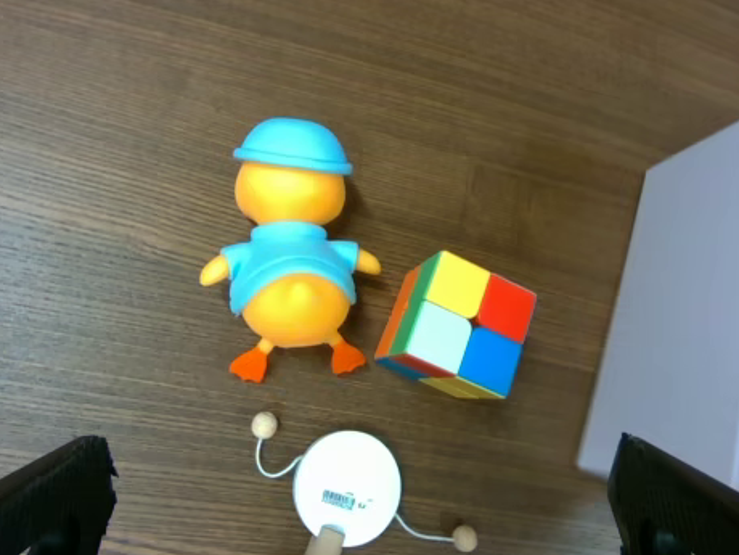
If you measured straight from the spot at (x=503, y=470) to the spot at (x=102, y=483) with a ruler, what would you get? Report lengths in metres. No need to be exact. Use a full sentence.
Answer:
The vector from the spot at (x=503, y=470) to the spot at (x=102, y=483) has a length of 0.22 metres.
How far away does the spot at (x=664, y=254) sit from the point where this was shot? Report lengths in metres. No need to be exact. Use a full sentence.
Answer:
The spot at (x=664, y=254) has a depth from the camera of 0.28 metres.
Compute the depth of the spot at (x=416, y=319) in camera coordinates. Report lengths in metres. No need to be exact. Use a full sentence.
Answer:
The estimated depth of the spot at (x=416, y=319) from the camera is 0.22 metres.
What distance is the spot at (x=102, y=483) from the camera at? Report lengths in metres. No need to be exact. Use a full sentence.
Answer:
Along the camera's viewing axis, the spot at (x=102, y=483) is 0.09 metres out.
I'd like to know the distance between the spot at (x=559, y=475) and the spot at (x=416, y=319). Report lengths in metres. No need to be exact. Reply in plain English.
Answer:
Straight-line distance, the spot at (x=559, y=475) to the spot at (x=416, y=319): 0.13 metres.
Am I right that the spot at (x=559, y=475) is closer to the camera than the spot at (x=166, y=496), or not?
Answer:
no
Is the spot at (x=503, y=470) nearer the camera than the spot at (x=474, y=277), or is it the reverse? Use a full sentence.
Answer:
Of the two, the spot at (x=503, y=470) and the spot at (x=474, y=277), the one nearest the camera is the spot at (x=474, y=277).
